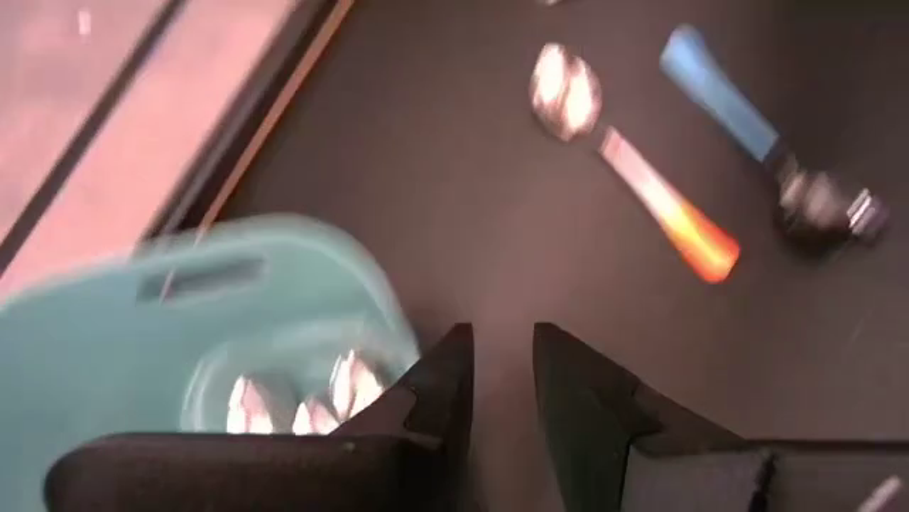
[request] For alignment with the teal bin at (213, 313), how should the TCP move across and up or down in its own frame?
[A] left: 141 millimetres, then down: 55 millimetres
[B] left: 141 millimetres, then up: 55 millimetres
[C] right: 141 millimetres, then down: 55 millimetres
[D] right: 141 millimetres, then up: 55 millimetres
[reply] A
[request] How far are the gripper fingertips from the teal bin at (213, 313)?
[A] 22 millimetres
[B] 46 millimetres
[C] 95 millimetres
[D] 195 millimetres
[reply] D
